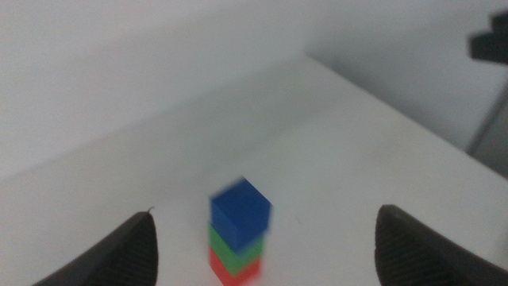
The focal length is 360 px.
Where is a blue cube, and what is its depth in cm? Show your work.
Position in the image: (240, 214)
Opposite edges: (221, 192), (259, 236)
Size in pixels = sqrt((259 - 221)^2 + (236 - 192)^2) = 58 px
True size: about 6.6 cm
Depth = focal length * true size / size in pixels = 360 * 6.6 / 58 = 41.0 cm
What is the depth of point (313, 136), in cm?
70.2
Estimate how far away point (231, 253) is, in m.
0.42
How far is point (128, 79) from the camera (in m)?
0.63
